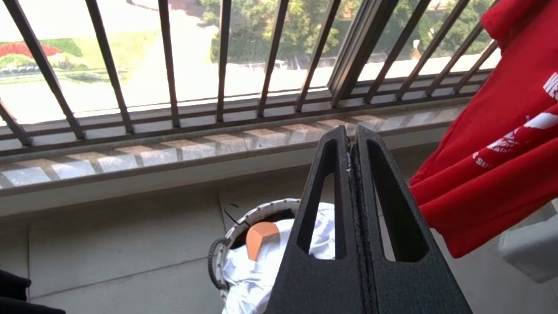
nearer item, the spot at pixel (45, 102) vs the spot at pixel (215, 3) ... spot at pixel (215, 3)
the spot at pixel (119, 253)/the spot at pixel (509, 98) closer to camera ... spot at pixel (509, 98)
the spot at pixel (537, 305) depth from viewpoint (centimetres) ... 150
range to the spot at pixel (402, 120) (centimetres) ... 141
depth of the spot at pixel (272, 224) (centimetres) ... 112
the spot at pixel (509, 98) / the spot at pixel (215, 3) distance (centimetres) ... 61
